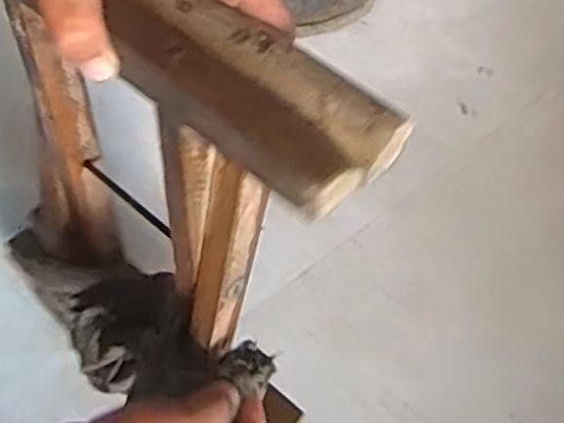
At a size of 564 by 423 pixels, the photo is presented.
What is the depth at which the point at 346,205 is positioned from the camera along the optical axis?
26.29 inches

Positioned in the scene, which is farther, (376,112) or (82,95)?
(82,95)

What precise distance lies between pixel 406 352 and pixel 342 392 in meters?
0.06

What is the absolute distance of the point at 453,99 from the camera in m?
0.69

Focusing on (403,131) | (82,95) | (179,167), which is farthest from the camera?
(82,95)

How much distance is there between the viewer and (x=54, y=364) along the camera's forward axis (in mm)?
623

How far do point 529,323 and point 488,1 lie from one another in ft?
0.97

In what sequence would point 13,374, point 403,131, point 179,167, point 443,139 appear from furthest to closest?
point 443,139 > point 13,374 > point 179,167 > point 403,131

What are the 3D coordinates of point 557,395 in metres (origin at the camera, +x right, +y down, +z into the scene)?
(0.219, 0.146, 0.630)

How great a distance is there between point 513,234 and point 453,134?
100 mm

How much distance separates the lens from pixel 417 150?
67.7cm

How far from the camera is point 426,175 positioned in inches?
26.51

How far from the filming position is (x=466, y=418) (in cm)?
63.1

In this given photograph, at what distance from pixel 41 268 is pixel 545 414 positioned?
1.367 feet

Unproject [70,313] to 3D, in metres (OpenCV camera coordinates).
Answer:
(-0.161, 0.078, 0.568)

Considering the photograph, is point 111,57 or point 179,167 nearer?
point 111,57

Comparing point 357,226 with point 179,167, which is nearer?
point 179,167

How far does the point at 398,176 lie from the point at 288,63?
37.9 centimetres

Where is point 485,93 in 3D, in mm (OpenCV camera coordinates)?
(182, -107, 691)

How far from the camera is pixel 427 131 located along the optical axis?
68.2 centimetres

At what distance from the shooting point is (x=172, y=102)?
306mm

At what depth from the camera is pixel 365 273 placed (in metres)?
0.65

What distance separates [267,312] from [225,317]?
19.1 centimetres
